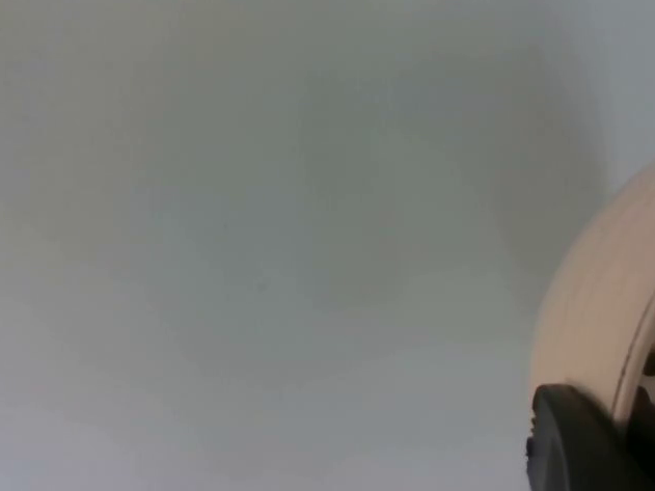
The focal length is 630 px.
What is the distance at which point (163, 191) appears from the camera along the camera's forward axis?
219 mm

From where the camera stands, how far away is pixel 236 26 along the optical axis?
0.733 feet

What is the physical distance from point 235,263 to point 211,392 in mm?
47

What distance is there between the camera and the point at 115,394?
21.7 cm

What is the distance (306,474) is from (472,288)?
9.4 cm

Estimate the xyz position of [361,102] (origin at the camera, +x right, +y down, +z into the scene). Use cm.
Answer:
(1.3, -5.3, 23.5)

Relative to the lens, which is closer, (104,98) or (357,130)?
(104,98)

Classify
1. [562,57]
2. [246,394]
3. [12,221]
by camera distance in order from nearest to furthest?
[12,221]
[246,394]
[562,57]

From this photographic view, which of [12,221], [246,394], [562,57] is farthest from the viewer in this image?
[562,57]

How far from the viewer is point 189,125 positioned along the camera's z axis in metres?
0.220

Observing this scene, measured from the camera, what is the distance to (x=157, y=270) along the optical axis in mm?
219

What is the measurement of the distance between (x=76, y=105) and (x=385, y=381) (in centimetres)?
14.6

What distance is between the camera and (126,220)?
21.6 cm

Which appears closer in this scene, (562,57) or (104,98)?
(104,98)

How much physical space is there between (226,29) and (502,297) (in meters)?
0.144

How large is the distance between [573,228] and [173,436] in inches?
6.75

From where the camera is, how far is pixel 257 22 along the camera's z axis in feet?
0.739

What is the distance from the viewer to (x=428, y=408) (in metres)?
0.246

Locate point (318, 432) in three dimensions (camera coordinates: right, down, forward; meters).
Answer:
(-0.003, 0.069, 0.235)

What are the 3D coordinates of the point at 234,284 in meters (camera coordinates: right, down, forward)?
(-0.033, 0.014, 0.226)

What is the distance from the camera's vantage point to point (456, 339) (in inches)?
9.75

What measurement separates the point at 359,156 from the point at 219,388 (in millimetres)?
98
